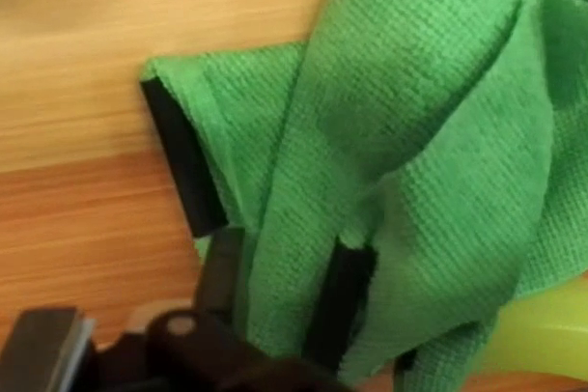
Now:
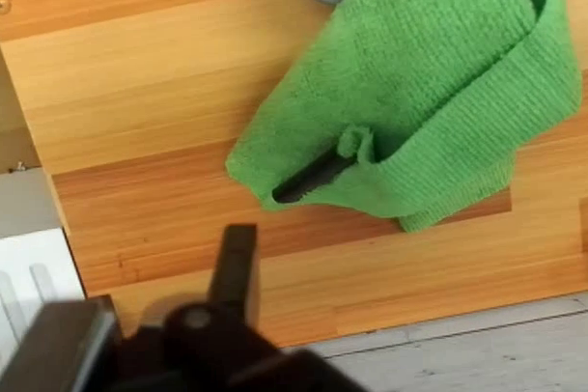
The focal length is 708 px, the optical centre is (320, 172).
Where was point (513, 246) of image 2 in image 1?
hidden
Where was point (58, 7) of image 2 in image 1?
out of view
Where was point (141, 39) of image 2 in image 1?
out of view
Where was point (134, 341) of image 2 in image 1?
on the gripper
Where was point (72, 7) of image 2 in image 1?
out of view
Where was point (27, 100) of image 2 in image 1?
out of view
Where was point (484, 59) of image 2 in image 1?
moved
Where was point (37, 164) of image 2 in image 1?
out of view
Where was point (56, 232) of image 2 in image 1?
out of view
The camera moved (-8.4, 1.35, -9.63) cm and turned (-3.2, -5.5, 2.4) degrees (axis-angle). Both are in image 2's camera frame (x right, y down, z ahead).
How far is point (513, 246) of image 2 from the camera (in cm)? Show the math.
Same point in image 1: hidden, so can't triangulate
Estimated depth ≈ 33.2 cm
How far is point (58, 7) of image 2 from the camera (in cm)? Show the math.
Same point in image 1: out of view, so can't triangulate
Estimated depth ≈ 28.8 cm
